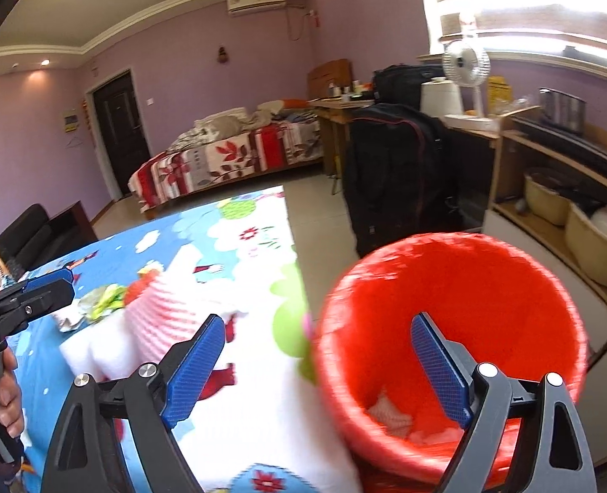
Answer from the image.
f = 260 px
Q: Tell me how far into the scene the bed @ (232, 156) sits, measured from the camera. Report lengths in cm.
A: Around 216.3 centimeters.
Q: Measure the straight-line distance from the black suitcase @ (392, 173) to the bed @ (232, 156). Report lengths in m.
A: The distance is about 1.755 meters.
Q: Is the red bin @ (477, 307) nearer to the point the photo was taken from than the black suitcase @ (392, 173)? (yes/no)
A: yes
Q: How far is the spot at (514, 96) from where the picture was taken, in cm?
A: Somewhere near 57.1 centimeters.
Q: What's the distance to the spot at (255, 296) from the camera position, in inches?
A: Estimated at 12.3 inches.
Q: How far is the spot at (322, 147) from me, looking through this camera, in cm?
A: The spot at (322, 147) sits about 223.1 centimeters away.
